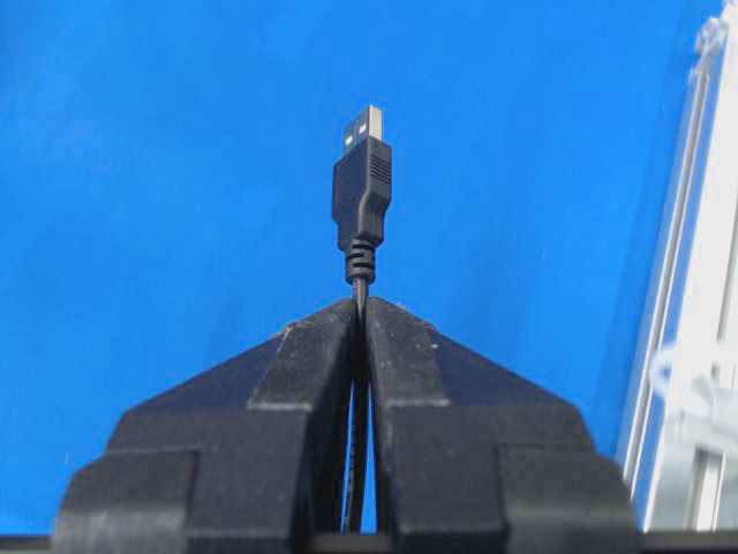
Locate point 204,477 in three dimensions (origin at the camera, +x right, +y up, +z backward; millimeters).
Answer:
(-15, -17, -69)

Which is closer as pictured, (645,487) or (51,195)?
(645,487)

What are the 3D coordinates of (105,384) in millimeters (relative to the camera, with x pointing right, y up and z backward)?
(-78, -29, -226)

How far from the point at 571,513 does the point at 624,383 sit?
0.186m

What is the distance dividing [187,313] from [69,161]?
0.070m

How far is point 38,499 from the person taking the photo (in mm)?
212

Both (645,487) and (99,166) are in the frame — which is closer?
(645,487)

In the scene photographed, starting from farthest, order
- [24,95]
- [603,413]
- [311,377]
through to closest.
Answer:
[24,95]
[603,413]
[311,377]

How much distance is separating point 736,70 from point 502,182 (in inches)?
3.57

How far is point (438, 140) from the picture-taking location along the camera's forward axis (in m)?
0.268

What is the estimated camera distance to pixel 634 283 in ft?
0.833

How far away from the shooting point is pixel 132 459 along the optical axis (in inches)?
2.77

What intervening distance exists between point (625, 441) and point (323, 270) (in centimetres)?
10.8

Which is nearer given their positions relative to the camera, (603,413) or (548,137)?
(603,413)

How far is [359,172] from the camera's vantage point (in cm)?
16.9

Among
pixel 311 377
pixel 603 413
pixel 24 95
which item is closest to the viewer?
pixel 311 377

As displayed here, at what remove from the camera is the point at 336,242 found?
9.81 inches

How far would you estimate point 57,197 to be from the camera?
0.816 feet

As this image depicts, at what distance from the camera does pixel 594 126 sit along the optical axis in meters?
0.277

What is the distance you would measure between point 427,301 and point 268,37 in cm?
11.9

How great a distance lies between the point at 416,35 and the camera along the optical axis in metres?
0.287

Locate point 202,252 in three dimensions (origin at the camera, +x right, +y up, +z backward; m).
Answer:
(-0.053, 0.012, -0.245)
